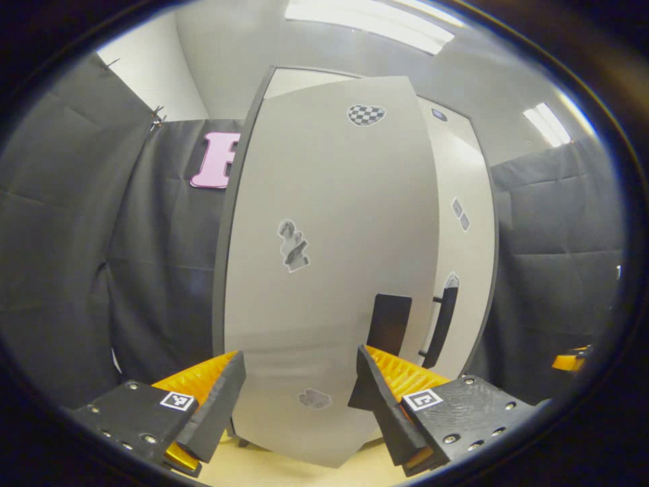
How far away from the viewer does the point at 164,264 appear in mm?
704

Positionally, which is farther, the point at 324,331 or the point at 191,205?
the point at 191,205

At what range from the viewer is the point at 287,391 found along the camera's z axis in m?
0.22

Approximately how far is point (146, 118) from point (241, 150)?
1102 millimetres

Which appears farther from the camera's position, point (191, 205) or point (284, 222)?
point (191, 205)

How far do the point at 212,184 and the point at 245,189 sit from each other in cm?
67.6

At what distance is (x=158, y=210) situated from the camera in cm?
72.0

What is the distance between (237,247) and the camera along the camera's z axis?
275 mm

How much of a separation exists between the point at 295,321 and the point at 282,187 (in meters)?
0.19

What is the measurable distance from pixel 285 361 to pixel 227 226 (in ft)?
0.73

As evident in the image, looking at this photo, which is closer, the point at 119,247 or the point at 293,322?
the point at 293,322

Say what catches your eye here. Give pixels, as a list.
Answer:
- shoe cabinet (464, 202)
- dark handle plate (389, 323)

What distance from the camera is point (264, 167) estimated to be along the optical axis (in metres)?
0.29

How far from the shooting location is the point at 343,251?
9.11 inches

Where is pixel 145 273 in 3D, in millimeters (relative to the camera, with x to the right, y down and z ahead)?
(-746, 144, 666)

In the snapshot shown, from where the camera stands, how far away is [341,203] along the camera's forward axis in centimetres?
24.0

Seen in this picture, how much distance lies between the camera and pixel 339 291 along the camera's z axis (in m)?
0.23

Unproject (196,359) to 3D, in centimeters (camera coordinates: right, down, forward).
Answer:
(-54.3, 58.1, 69.0)
